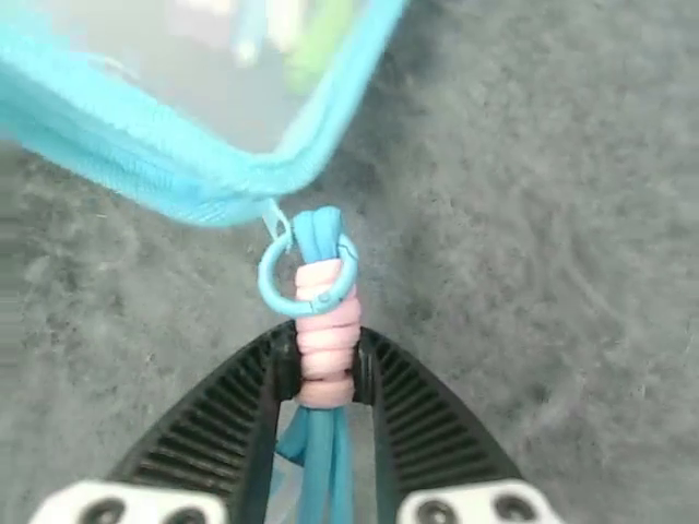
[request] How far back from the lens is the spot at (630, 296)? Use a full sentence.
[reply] The depth of the spot at (630, 296) is 22.8 centimeters.
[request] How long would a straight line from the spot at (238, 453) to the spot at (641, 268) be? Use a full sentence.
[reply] Measured in 3D, the distance from the spot at (238, 453) to the spot at (641, 268) is 21.2 centimeters.
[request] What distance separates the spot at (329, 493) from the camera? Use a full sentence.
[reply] The spot at (329, 493) has a depth from the camera of 12.4 centimeters.
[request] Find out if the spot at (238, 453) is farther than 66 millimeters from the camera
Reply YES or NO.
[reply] YES.
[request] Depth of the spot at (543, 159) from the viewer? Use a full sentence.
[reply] The spot at (543, 159) has a depth from the camera of 22.8 centimeters.
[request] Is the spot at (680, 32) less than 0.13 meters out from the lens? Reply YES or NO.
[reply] NO.
